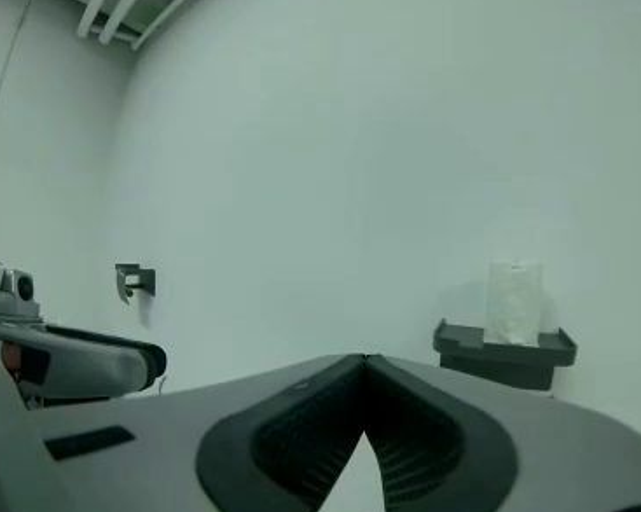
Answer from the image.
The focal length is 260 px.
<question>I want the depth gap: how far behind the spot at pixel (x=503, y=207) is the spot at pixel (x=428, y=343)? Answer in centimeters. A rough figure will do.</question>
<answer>7cm</answer>
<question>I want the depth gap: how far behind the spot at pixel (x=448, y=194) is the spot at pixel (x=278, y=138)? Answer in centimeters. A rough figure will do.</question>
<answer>22cm</answer>
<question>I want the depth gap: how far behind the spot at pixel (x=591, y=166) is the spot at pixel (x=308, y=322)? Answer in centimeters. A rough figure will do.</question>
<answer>29cm</answer>
